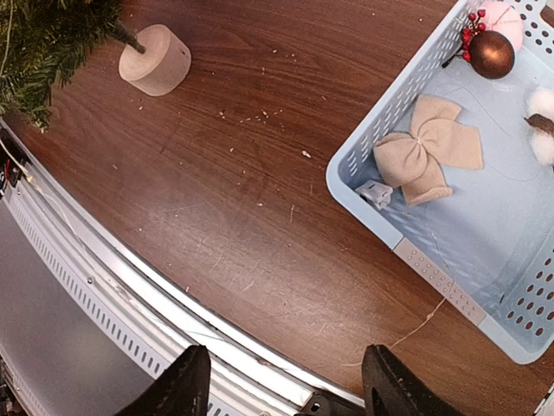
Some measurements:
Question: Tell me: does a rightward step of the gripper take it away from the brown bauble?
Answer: no

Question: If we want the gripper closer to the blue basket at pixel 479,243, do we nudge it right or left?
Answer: right

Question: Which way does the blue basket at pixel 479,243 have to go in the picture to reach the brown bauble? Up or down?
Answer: up

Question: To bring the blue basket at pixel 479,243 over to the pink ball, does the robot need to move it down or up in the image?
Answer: up

